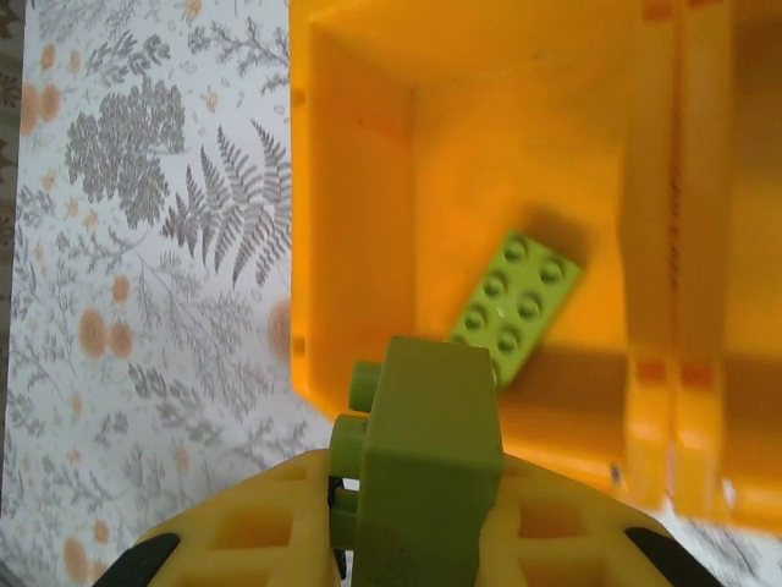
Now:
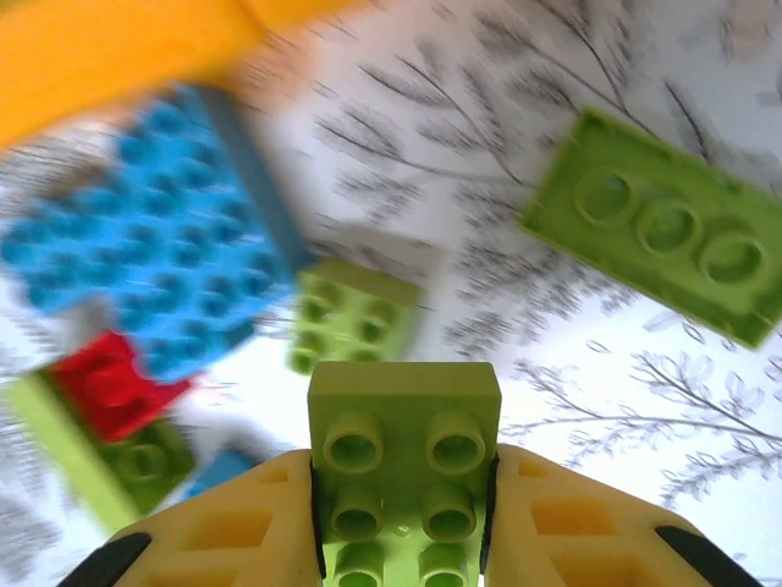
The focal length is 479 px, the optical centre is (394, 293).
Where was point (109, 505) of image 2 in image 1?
out of view
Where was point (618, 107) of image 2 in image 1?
out of view
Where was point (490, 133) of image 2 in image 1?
out of view
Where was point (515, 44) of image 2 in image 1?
out of view
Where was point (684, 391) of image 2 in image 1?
out of view
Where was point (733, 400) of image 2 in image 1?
out of view
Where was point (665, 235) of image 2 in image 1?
out of view
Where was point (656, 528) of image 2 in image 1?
on the gripper
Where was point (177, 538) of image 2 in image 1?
on the gripper
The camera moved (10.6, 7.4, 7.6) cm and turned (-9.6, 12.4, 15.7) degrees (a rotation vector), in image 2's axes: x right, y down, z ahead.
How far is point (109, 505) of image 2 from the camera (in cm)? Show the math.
In image 1: out of view, so can't triangulate
Estimated depth ≈ 16.2 cm
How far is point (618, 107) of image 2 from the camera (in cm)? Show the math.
In image 1: out of view, so can't triangulate
Estimated depth ≈ 11.6 cm
